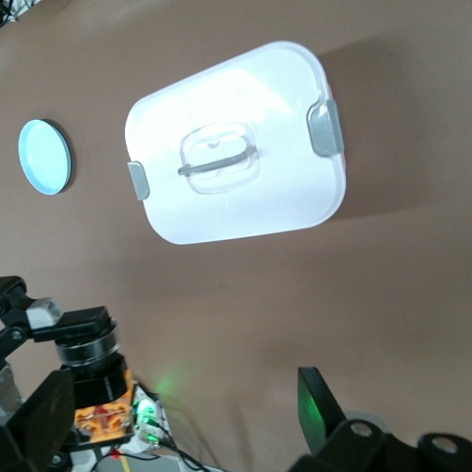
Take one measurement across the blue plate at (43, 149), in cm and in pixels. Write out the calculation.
Real size ≈ 18.6 cm
Edges: (41, 120), (48, 193)
Size in the image = √((48 - 41)² + (193 - 120)²) = 73 px
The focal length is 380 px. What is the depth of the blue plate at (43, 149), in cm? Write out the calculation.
Distance = focal length × real size / size in the image = 380 × 18.6 / 73 = 96.8 cm
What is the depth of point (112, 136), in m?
0.843
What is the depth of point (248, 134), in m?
0.513
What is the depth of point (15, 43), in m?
0.916
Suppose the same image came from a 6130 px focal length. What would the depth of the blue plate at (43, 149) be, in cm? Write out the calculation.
Distance = focal length × real size / size in the image = 6130 × 18.6 / 73 = 1561.9 cm
